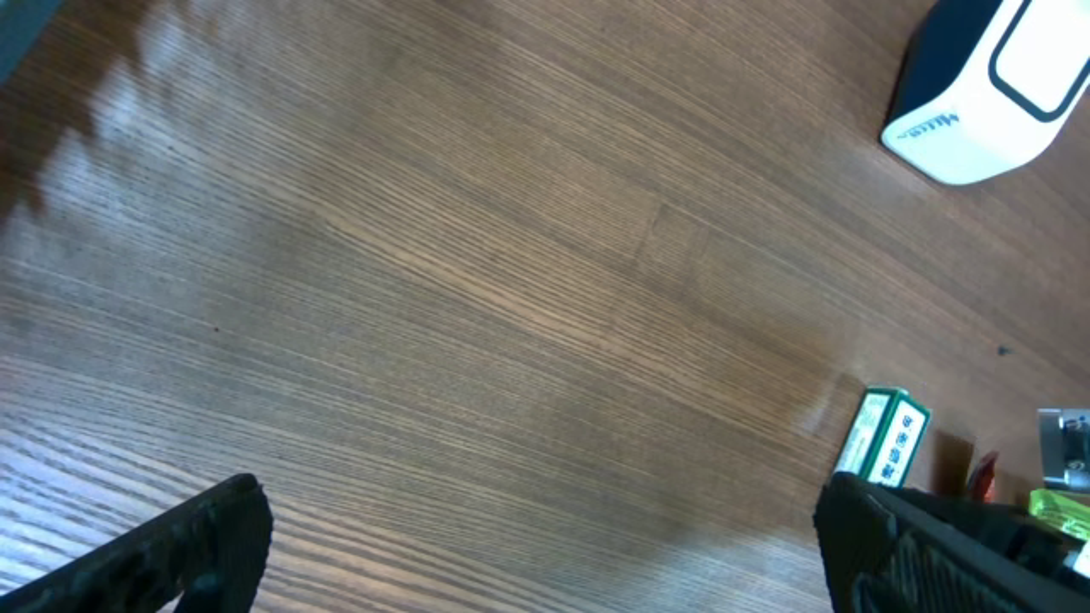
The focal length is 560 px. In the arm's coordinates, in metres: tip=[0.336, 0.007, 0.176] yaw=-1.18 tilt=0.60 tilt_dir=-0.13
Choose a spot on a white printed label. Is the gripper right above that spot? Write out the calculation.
White printed label: at (872, 407)
Spot straight below the gripper: (420, 395)
Gap right in the image ~ 0.294 m
Gap up in the image ~ -0.016 m
Image right, in the arm's axes = (cos(yaw), sin(yaw)) = (cos(-1.18), sin(-1.18)) = (0.381, -0.925)
Image up, in the arm's axes = (-sin(yaw), cos(yaw)) = (0.925, 0.381)
Move = gap right * image right + gap up * image up = 0.294 * (0.381, -0.925) + (-0.016) * (0.925, 0.381) = (0.097, -0.278) m
Target = tip + move = (0.336, 0.007) + (0.097, -0.278) = (0.433, -0.271) m
Distance to move = sqrt(0.097**2 + (-0.278)**2) = 0.294 m
Lined up (within 0.02 m)? 0.294 >= 0.02, so no
